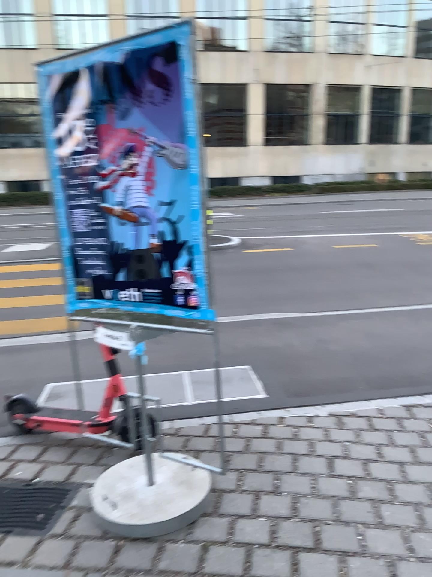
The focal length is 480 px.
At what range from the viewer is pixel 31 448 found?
310cm

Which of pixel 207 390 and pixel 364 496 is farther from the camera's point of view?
pixel 207 390

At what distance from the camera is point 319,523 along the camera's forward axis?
88.8 inches

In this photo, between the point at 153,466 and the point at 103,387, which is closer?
the point at 153,466

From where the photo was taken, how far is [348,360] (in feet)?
14.3

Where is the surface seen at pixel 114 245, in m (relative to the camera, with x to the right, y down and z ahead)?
(-0.48, -0.18, 2.30)

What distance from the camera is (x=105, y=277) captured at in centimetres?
237

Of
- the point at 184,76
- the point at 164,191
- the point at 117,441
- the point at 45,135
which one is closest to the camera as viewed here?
the point at 184,76

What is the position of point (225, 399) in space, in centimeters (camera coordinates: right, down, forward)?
(8, 90, 369)

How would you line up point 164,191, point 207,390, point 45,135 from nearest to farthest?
1. point 164,191
2. point 45,135
3. point 207,390

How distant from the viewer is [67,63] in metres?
2.22

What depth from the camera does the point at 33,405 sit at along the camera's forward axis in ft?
11.4

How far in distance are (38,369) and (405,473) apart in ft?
9.86

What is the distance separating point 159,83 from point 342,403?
103 inches

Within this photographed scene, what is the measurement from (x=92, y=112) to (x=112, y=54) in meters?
0.27

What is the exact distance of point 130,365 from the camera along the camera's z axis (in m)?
4.44

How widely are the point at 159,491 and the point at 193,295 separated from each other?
1073mm

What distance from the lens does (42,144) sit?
2439 mm

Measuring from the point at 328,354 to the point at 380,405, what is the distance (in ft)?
3.58

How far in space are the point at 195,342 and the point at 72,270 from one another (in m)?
2.32

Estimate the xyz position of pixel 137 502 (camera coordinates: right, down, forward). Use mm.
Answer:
(-386, 1092, 2369)

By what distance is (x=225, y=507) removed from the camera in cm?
239

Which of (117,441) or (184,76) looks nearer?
(184,76)
